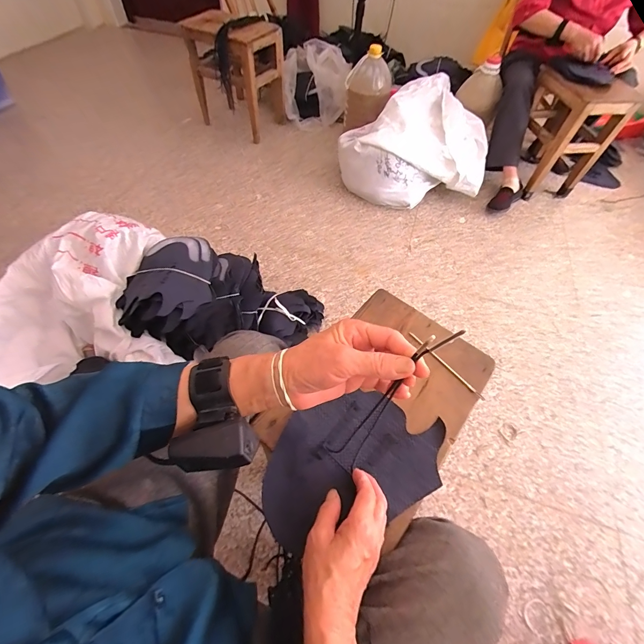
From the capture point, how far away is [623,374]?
100.7cm

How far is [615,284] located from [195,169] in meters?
1.71

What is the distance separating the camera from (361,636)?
0.33 metres

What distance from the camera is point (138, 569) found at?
31.2 cm

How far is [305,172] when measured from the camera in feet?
4.63

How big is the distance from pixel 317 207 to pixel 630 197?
1423mm

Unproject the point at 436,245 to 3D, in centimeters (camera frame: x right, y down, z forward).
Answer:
(44.1, -30.0, 126.0)

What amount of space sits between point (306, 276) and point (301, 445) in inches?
30.44

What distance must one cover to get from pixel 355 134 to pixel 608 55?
962 millimetres

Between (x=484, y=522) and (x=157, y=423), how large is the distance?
2.649 ft

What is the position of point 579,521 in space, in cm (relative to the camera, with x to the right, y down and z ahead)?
(59.5, 45.8, 79.2)

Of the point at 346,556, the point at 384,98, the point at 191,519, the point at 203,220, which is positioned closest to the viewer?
the point at 346,556

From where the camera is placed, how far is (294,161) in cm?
144.3

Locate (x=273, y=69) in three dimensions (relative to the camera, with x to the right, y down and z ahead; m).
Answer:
(-0.207, -1.069, 1.319)

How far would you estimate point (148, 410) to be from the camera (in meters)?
0.28

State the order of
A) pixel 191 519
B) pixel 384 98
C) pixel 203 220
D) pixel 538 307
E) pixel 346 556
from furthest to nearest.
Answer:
pixel 384 98
pixel 203 220
pixel 538 307
pixel 191 519
pixel 346 556

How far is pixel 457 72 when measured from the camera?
163.9 centimetres

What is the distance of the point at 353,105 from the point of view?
55.29 inches

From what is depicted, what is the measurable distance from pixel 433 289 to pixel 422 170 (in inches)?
19.10

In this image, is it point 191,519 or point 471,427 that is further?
point 471,427

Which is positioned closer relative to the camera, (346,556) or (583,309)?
(346,556)

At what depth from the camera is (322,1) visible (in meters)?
1.80

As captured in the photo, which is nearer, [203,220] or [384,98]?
[203,220]
